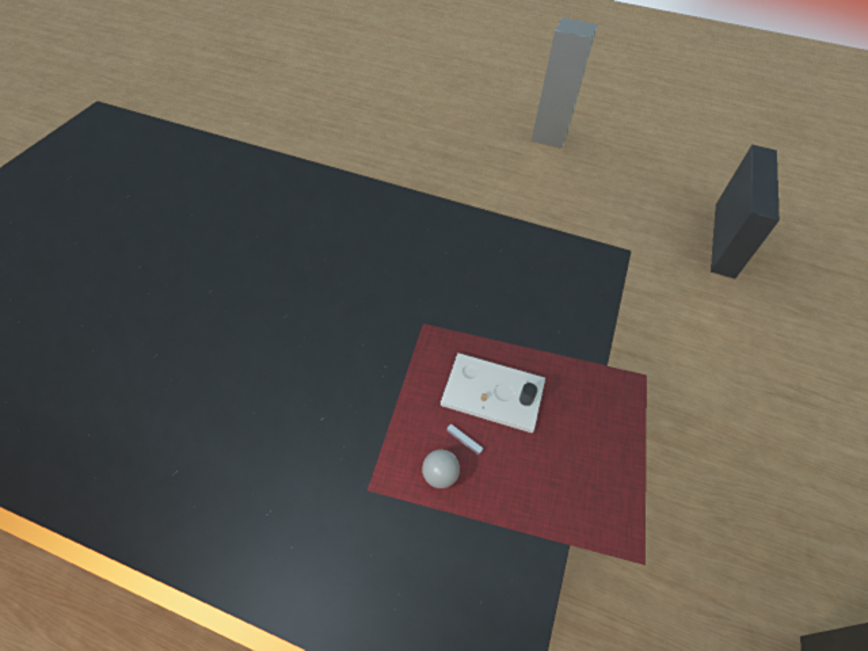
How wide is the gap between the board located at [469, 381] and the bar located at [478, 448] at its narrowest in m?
0.04 m.

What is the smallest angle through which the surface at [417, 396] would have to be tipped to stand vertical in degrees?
90 degrees.

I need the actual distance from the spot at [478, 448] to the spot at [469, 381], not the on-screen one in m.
0.14 m.

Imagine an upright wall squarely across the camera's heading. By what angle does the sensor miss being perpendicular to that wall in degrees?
37 degrees.

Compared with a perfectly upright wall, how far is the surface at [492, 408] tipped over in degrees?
89 degrees.

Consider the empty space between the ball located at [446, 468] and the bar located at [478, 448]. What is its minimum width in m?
0.05 m.

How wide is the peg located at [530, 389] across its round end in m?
0.03 m.

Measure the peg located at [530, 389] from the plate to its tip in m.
0.04 m.

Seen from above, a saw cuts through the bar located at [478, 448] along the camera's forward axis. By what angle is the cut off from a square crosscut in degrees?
39 degrees.

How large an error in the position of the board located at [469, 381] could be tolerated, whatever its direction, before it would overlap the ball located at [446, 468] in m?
0.11 m.

